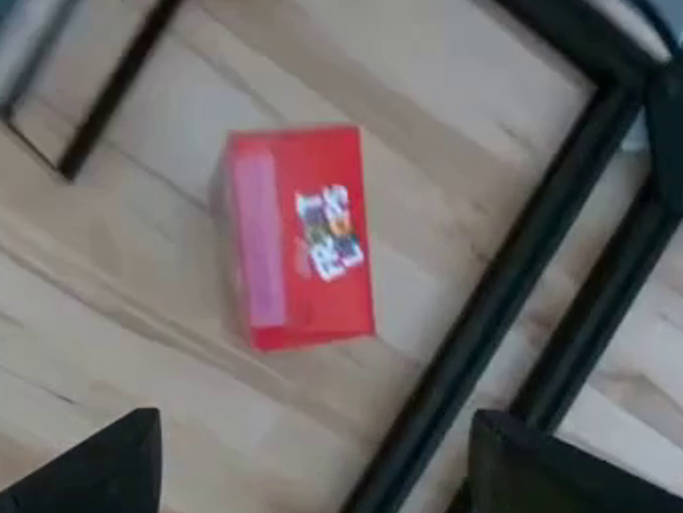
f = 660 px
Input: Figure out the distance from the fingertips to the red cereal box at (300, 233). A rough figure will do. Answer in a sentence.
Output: Measured from the fingertips, the red cereal box is 113 millimetres away.
